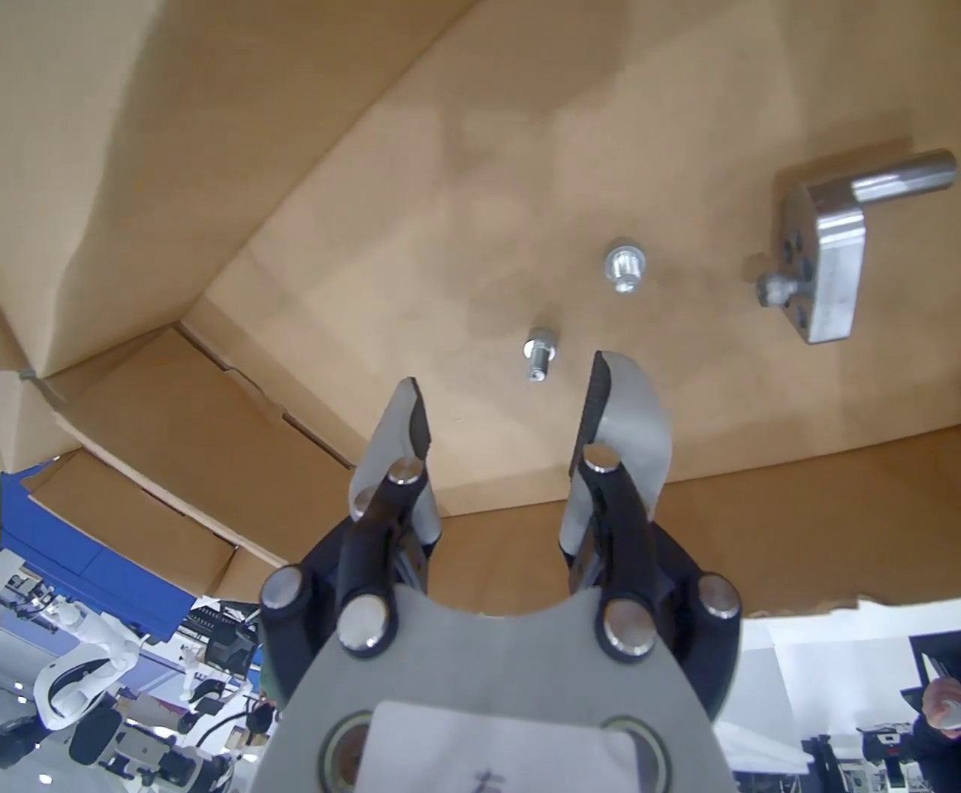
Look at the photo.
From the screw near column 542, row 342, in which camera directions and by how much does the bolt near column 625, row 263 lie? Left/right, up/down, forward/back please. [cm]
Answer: right 2.2 centimetres, then up 2.2 centimetres, then back 2.7 centimetres
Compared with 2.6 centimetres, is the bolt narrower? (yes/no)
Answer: yes
